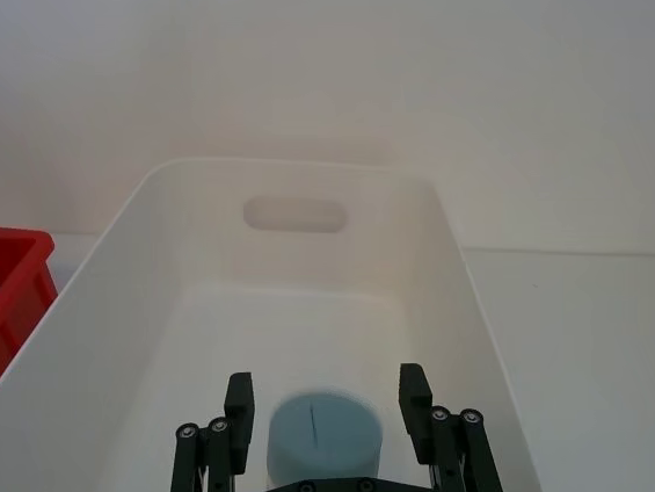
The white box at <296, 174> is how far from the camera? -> about 32.8 centimeters
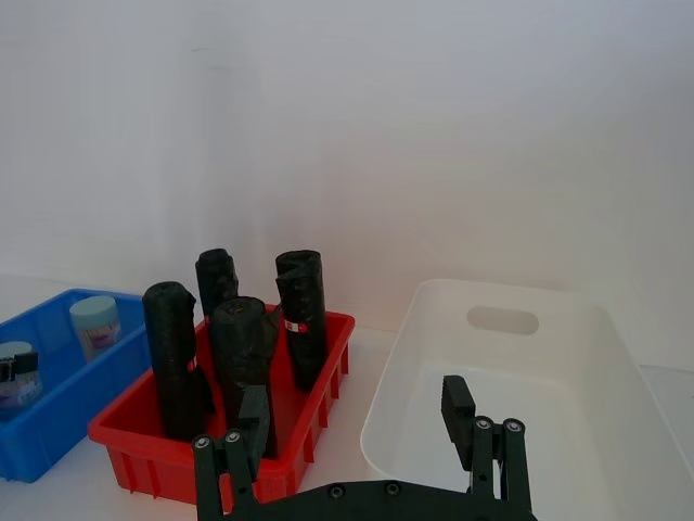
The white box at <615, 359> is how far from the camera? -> about 38.4 centimeters
